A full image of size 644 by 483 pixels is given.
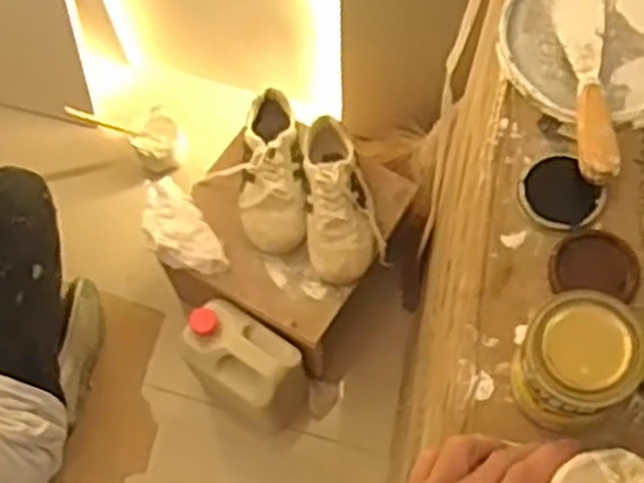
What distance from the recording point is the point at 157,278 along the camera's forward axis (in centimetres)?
153.1

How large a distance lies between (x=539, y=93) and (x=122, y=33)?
0.988m

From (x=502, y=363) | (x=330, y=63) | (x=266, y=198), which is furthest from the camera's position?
(x=330, y=63)

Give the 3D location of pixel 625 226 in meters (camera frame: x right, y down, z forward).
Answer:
(0.218, -0.011, 0.623)

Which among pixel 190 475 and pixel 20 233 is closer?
pixel 20 233

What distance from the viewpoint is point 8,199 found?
1198 millimetres

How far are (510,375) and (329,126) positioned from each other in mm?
810

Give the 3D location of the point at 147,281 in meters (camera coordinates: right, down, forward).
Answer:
(-0.301, 0.071, 1.516)

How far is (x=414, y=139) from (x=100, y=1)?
0.549m

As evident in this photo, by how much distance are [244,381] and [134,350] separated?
0.299 m

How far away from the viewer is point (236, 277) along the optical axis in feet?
4.282

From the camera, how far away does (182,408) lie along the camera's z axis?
146.9 centimetres

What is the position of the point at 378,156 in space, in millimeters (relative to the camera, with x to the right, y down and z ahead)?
(97, -143, 1496)

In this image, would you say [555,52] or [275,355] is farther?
[275,355]

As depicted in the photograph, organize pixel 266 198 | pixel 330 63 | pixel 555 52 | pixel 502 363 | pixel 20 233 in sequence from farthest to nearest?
pixel 330 63 → pixel 266 198 → pixel 20 233 → pixel 555 52 → pixel 502 363

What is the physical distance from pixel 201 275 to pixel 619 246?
0.799 m

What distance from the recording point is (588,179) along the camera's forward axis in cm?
61.6

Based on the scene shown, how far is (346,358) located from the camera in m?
1.706

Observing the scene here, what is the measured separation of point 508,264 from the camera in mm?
619

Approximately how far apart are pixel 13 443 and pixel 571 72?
91.1 cm

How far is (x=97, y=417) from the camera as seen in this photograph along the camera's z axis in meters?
1.444

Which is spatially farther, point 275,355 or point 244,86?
point 244,86

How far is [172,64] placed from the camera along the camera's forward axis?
1522mm
